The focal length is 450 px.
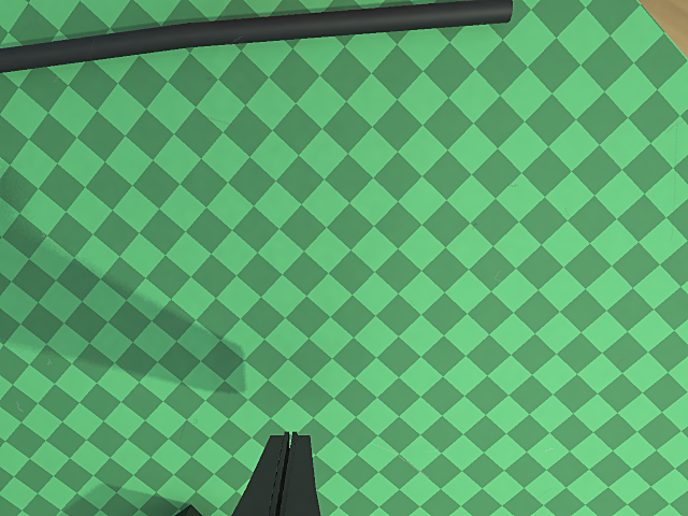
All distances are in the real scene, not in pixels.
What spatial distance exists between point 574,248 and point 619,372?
0.04m

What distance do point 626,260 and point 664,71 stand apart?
0.04 m

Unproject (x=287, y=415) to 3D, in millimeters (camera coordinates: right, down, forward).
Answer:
(-15, 42, 120)

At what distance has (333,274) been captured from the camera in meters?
0.11

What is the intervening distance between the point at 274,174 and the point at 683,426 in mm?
124

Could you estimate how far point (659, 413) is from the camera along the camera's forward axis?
0.385ft

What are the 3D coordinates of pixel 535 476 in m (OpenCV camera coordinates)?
(0.052, 0.060, 0.123)

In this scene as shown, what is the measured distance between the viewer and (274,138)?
0.10 meters

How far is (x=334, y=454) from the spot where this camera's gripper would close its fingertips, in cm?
3.0

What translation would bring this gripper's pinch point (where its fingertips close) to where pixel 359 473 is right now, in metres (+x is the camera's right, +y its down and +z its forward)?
(0.015, 0.017, 0.028)

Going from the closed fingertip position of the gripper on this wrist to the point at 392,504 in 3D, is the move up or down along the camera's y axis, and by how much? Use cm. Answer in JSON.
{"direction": "down", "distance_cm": 2.7}

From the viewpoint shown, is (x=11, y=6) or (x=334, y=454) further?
(x=334, y=454)

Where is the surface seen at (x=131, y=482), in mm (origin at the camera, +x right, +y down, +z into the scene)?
(-60, 63, 126)

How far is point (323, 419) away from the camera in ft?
0.39

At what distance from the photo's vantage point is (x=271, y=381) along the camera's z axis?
11.8cm

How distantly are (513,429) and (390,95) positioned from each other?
9.1 centimetres

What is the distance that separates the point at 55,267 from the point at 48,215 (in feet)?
0.04

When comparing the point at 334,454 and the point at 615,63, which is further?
the point at 334,454

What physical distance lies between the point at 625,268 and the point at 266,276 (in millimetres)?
87

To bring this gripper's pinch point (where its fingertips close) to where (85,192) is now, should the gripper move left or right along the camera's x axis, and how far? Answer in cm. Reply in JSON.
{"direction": "left", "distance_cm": 5.0}

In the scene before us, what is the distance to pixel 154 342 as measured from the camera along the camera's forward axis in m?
0.12

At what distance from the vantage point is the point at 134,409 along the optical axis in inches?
4.75

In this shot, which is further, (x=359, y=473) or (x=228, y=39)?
(x=359, y=473)

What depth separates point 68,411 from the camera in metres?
0.12

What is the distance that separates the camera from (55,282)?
11.3 centimetres
